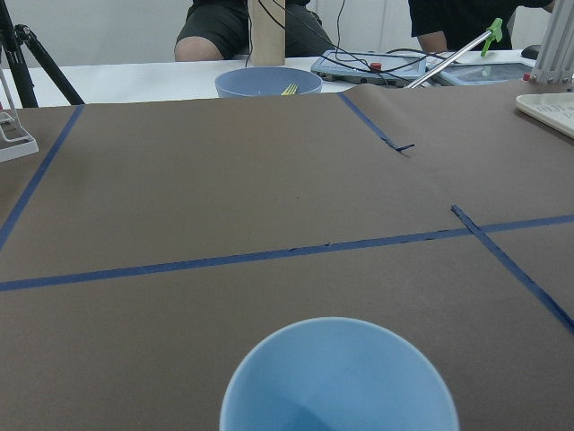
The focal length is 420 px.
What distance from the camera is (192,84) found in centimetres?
104.9

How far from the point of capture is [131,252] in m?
0.339

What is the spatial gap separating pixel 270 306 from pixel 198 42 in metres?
1.168

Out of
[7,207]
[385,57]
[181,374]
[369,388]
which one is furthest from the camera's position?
[385,57]

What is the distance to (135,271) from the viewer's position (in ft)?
1.047

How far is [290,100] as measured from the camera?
65.7 cm

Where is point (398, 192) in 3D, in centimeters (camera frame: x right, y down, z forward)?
(11.3, -2.6, 42.3)

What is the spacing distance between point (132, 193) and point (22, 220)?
0.317 ft

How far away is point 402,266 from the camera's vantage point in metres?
0.329

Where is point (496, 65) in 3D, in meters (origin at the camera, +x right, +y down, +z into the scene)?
(0.586, -0.429, 1.168)

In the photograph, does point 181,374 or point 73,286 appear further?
point 73,286

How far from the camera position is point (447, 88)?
0.719m

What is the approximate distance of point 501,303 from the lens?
0.296 m

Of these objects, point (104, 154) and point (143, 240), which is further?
point (104, 154)

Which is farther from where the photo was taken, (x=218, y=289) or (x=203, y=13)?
(x=203, y=13)

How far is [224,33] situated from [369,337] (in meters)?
1.329

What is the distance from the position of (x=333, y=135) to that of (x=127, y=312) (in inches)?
13.90

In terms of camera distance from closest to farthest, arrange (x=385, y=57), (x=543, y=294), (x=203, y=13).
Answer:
(x=543, y=294), (x=385, y=57), (x=203, y=13)

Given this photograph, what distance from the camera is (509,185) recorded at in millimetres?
438

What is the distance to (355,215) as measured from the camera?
386mm

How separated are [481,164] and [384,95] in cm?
25.0

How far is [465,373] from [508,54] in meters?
1.352

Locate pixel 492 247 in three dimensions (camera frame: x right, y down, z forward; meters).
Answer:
(0.172, 0.025, 0.350)
